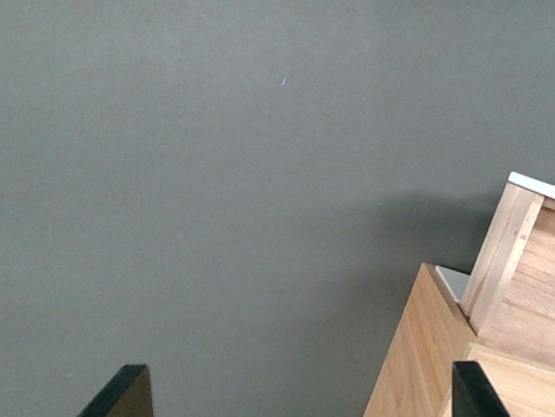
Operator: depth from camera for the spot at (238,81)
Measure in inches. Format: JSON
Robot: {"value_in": 21.9}
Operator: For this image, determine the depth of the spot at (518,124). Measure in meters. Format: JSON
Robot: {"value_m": 0.535}
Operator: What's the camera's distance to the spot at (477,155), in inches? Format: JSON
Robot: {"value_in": 21.5}
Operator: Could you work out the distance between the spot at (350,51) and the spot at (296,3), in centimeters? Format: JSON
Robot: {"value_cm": 7.5}
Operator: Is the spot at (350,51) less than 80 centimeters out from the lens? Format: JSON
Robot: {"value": true}
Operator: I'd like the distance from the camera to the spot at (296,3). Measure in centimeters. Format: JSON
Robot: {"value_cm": 53.2}
